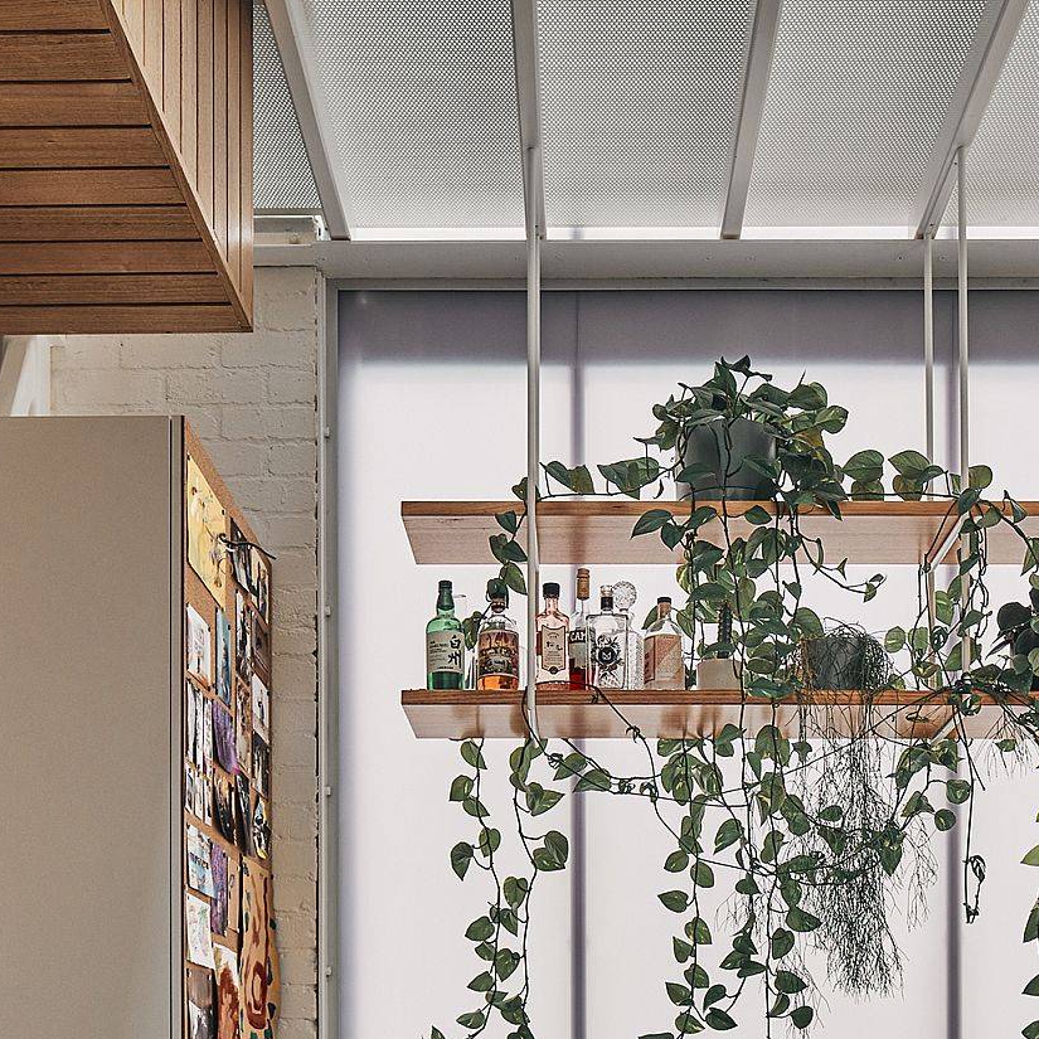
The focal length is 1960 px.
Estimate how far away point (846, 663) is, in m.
3.32
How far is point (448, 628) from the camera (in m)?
3.43
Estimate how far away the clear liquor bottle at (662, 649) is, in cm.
347.1
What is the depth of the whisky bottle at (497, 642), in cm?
342.8
